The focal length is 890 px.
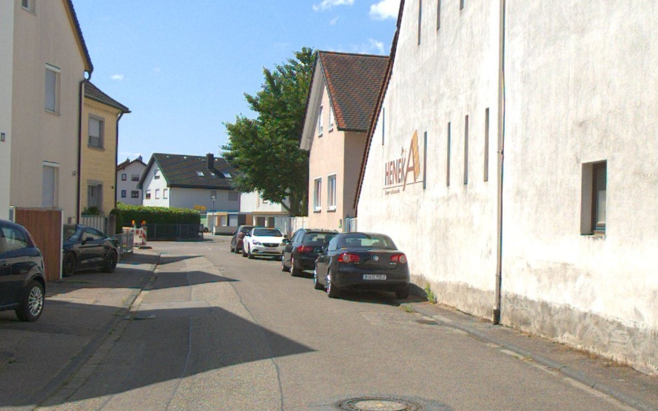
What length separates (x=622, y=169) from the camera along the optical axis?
1041 centimetres

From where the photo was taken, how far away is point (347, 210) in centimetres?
3410

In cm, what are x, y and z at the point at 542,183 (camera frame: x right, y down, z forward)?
(313, -31, 1288)

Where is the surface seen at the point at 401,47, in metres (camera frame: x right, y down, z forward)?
(1.86, -3.86, 22.80)

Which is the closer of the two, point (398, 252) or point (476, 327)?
point (476, 327)

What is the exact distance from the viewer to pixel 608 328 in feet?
35.0

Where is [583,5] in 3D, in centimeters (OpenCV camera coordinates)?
(337, -253, 1166)

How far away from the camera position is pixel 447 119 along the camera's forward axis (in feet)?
59.3

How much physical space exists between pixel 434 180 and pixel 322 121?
19.7 metres

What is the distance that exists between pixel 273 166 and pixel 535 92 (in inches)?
1449

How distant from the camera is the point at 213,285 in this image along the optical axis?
22108mm

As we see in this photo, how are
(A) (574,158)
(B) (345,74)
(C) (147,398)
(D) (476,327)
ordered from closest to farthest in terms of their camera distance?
(C) (147,398), (A) (574,158), (D) (476,327), (B) (345,74)

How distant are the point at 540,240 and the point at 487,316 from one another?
2690mm

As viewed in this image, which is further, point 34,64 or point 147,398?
point 34,64

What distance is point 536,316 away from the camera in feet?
42.6

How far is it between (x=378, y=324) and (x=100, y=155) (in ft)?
99.4

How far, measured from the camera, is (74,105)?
30.2m

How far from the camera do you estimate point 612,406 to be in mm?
7972

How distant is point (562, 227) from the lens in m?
12.1

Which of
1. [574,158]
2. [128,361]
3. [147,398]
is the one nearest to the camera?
[147,398]

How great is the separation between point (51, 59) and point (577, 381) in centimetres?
2300

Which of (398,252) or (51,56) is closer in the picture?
(398,252)

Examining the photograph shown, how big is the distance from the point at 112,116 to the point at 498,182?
31.9m
